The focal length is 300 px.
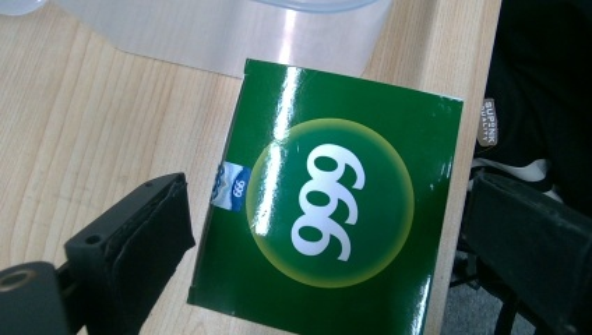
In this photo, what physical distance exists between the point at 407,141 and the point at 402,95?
0.016 metres

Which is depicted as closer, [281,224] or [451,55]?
[281,224]

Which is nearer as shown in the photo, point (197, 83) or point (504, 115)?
point (197, 83)

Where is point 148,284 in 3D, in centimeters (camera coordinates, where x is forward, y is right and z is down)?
(7.1, -3.4, 2.8)

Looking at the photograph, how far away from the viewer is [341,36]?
11.9cm

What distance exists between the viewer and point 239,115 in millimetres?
103

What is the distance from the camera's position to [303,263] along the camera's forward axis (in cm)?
9.6

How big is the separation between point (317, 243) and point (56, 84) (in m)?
0.200

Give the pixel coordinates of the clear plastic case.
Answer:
[231,32]

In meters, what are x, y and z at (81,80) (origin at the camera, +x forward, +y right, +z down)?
(0.189, -0.135, -0.055)

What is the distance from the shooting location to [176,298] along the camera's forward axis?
17.0cm

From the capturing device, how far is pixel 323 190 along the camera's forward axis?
0.321 feet

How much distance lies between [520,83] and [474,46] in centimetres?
11.1

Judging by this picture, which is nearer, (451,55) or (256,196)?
(256,196)

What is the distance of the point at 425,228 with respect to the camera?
0.312 ft

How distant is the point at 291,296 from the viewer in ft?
0.311

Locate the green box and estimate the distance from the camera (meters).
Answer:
(324, 203), 0.097 meters

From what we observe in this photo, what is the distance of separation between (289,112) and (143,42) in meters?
0.117

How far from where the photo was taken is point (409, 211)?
0.096 m
